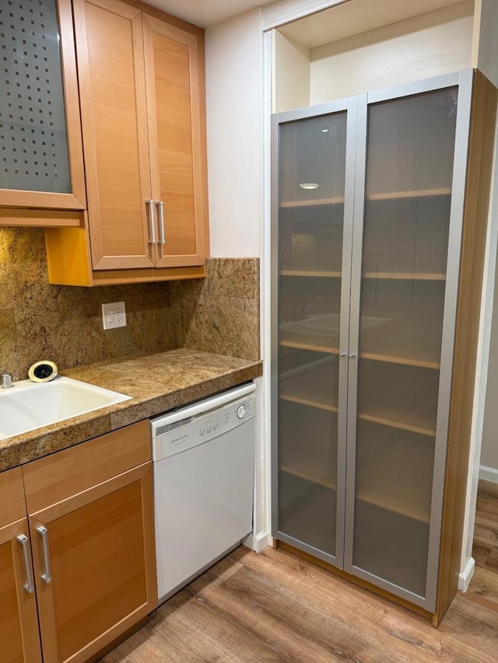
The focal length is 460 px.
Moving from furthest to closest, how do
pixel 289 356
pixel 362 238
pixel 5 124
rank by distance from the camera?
pixel 289 356 → pixel 362 238 → pixel 5 124

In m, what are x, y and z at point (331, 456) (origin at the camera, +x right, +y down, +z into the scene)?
(0.37, 0.57, 2.10)

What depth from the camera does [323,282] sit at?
2.00 m

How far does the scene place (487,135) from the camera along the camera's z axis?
5.53ft

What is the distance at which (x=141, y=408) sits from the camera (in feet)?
5.49

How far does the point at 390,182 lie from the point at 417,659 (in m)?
1.81

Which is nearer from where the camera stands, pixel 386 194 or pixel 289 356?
pixel 386 194

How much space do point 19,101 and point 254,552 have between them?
2226mm

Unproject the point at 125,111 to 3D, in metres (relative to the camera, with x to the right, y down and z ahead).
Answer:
(-0.50, -0.89, 1.86)

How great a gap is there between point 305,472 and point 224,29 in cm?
208

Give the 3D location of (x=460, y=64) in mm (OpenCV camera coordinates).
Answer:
(827, -1045, 1806)

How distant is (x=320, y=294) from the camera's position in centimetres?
201

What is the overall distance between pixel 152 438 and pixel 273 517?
0.96 metres

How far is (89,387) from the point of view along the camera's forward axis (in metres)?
1.87

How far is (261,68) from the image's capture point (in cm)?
198

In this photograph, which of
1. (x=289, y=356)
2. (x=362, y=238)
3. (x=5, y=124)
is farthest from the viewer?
(x=289, y=356)

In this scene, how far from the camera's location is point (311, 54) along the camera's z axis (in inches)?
86.5

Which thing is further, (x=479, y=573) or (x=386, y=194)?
(x=479, y=573)

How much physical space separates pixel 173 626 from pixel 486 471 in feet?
6.94

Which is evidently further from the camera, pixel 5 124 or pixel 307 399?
pixel 307 399

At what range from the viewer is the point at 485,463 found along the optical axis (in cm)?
294

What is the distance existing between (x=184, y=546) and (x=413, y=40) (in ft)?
7.60

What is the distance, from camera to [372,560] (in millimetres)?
2031
